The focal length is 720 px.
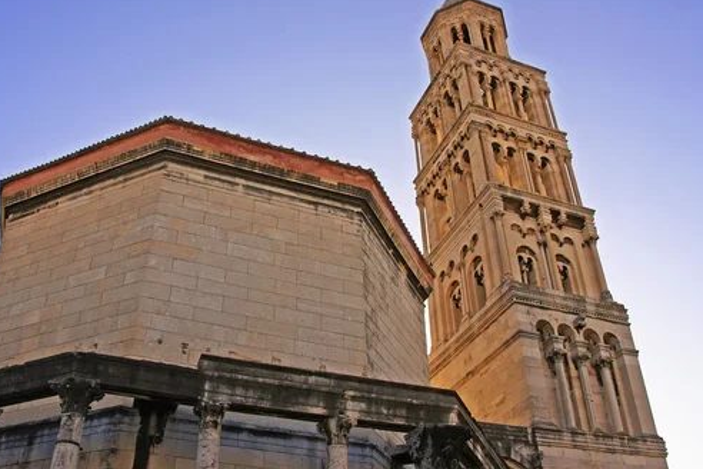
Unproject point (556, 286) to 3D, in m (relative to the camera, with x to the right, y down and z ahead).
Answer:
(8.16, 2.07, 28.32)

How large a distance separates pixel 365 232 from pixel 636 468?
1441 centimetres

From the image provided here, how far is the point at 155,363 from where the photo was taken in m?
10.3

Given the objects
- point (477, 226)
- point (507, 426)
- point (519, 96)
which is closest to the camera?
point (507, 426)

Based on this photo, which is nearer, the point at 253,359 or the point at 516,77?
the point at 253,359

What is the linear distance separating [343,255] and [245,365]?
16.0 feet

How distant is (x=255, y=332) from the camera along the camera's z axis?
41.6ft

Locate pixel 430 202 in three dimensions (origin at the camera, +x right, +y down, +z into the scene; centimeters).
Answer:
(403, -163, 3626)

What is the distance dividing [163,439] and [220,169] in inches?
222

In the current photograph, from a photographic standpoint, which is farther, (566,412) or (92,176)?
(566,412)

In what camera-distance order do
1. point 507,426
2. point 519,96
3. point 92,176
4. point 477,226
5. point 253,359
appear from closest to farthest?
1. point 253,359
2. point 92,176
3. point 507,426
4. point 477,226
5. point 519,96

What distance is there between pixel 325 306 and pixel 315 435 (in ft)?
8.80

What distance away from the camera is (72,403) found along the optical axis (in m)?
9.80

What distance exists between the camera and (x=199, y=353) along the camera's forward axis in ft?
39.4

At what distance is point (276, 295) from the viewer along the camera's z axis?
1333 cm

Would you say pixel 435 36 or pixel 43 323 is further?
pixel 435 36

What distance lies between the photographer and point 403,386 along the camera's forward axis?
10860 millimetres

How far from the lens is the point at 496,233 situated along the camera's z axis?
28935 millimetres

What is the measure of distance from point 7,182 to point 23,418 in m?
6.09

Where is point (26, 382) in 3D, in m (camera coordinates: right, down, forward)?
(-4.59, 2.09, 10.21)

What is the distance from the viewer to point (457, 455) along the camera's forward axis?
10.6 m

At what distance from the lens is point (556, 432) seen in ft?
75.3

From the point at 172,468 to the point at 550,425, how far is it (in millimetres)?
15676
